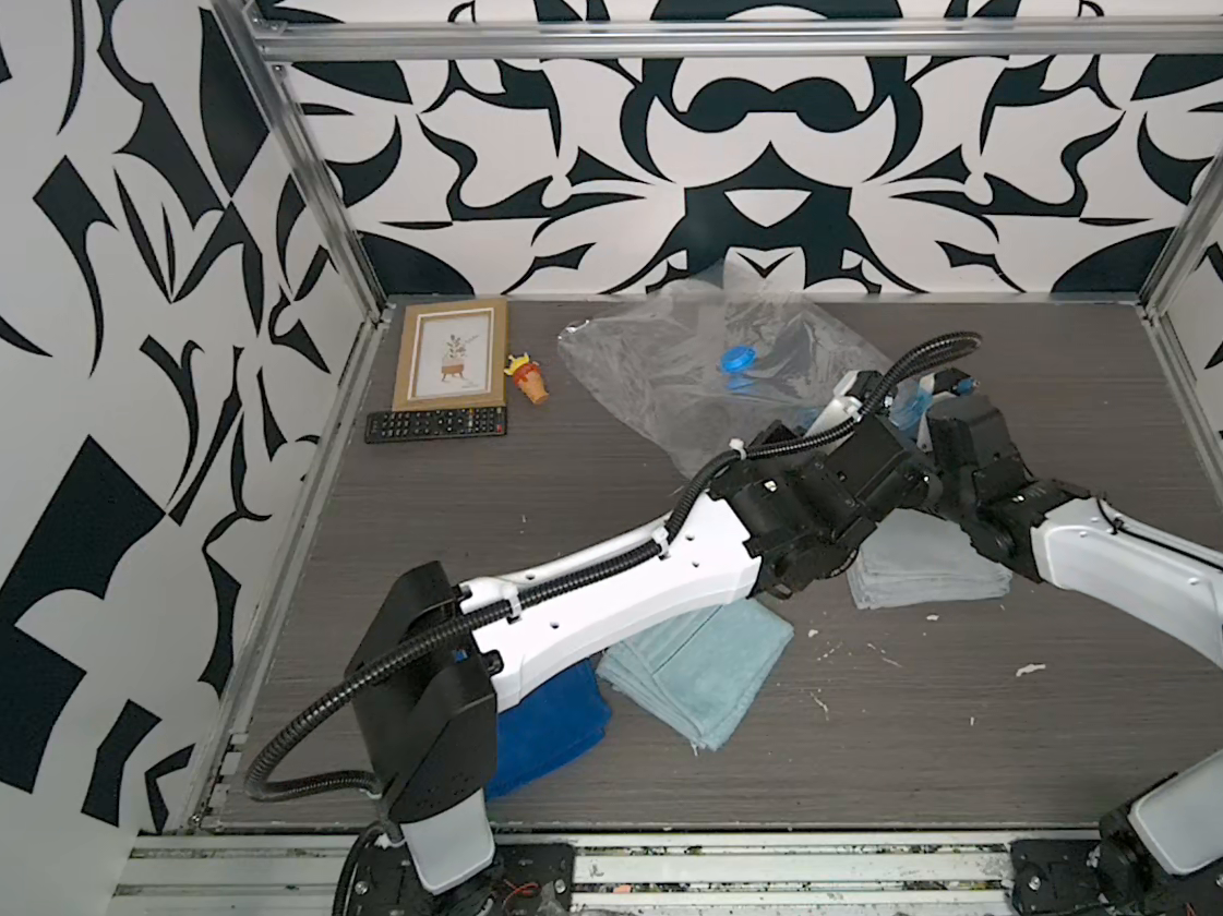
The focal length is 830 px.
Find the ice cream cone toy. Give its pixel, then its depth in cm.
(522, 368), 110.3 cm
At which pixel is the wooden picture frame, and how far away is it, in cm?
(453, 353), 114.5 cm
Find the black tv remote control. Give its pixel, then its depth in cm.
(379, 426), 105.1 cm
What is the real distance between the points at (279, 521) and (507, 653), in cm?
73.1
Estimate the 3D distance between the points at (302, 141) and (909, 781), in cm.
101.7
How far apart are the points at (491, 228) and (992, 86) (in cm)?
69.1
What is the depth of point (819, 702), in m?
0.865
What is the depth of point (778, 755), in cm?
83.3
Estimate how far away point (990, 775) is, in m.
0.826
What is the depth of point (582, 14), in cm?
93.5
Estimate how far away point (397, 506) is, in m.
1.030
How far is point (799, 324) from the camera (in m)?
1.019
